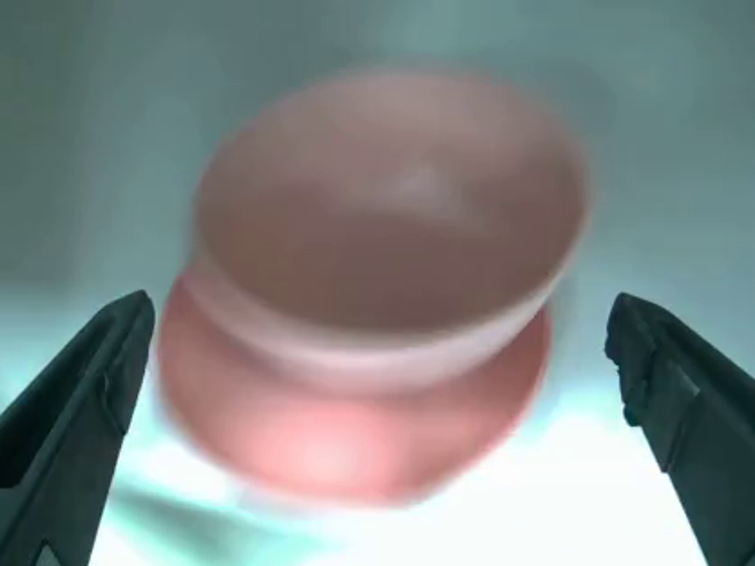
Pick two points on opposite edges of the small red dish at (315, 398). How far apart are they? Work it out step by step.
Actual size ~ 14.3 cm
Endpoints: (160, 386), (519, 415)
Size in the image = sqrt((519 - 160)**2 + (415 - 386)**2) = 360 px
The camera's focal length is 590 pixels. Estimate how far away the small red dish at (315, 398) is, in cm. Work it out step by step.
Distance = focal length * actual size / size in the image = 590 * 14.3 / 360 = 23.4 cm
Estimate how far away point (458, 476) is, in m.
0.210
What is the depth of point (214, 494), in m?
0.234
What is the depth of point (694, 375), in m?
0.095
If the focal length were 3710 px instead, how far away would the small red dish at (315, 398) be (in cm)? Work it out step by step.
Distance = focal length * actual size / size in the image = 3710 * 14.3 / 360 = 147.4 cm
